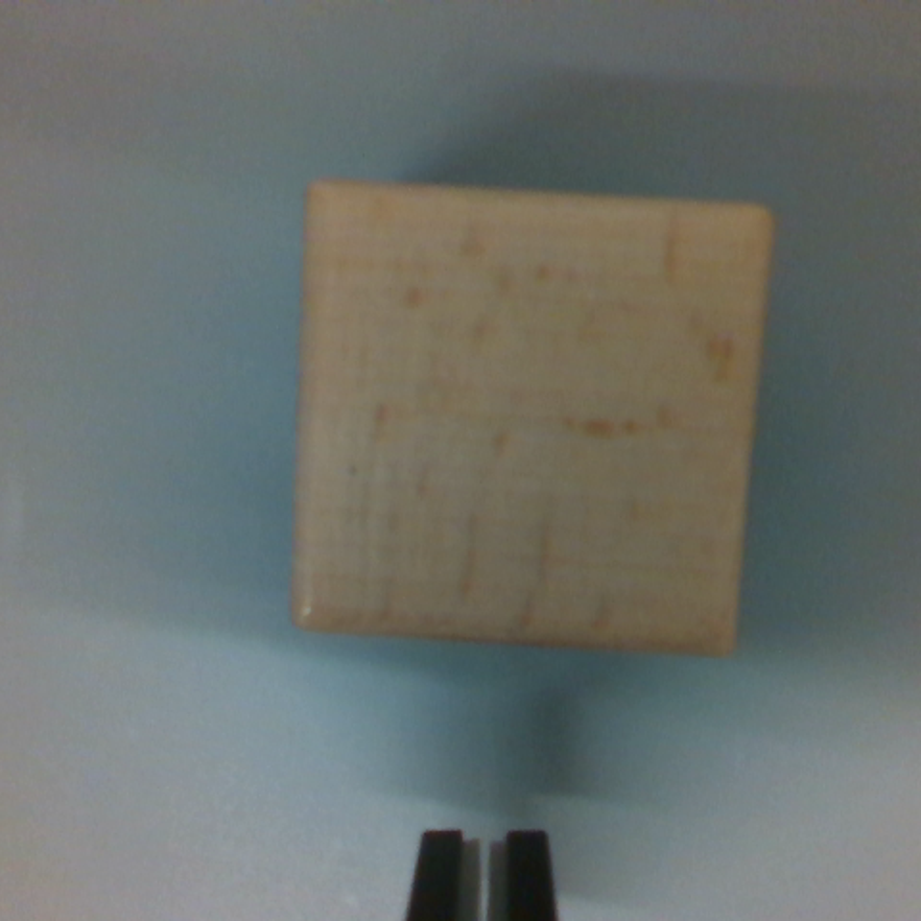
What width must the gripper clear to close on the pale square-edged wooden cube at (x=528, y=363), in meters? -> Looks like 0.044 m.
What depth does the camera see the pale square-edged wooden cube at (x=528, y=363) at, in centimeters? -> 11.3 cm.
